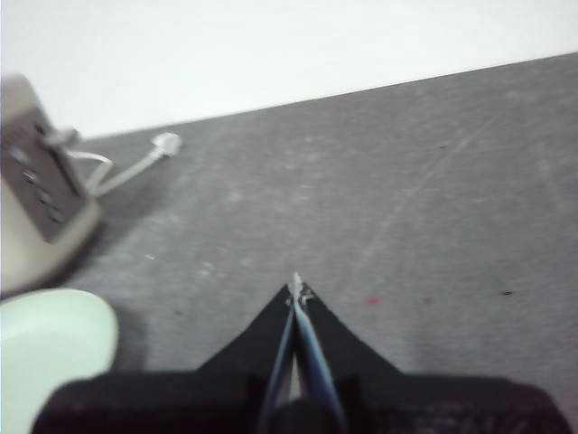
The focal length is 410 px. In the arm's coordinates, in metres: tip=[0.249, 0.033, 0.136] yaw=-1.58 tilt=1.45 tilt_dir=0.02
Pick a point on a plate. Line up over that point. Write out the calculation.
Plate: at (50, 347)
Where the gripper would land: below the image
Offset right in the image ≈ -0.218 m
Offset up in the image ≈ 0.127 m
Image right, in the arm's axes = (cos(yaw), sin(yaw)) = (cos(-1.58), sin(-1.58)) = (-0.009, -1.000)
Image up, in the arm's axes = (-sin(yaw), cos(yaw)) = (1.000, -0.009)
Move = offset right × image right + offset up × image up = -0.218 × (-0.009, -1.000) + 0.127 × (1.000, -0.009) = (0.129, 0.217) m
Target = tip + move = (0.249, 0.033) + (0.129, 0.217) = (0.378, 0.250) m
Length of the move = √(0.129² + 0.217²) = 0.252 m
Already lined up (within 0.02 m)? 0.252 ≥ 0.02, so no
